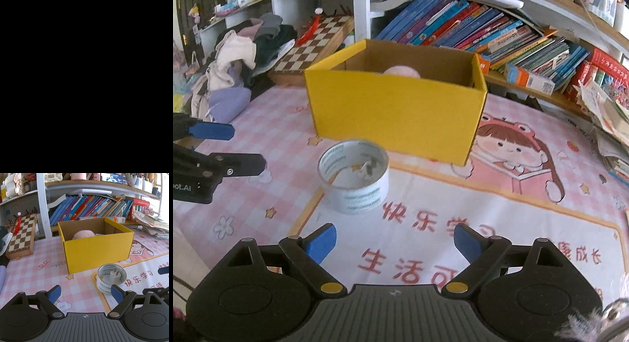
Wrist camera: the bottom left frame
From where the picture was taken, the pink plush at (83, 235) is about 38 centimetres away.
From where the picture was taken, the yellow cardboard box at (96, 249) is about 29 centimetres away.
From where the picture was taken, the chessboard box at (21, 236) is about 41 centimetres away.
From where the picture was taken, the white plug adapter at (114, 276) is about 26 centimetres away.
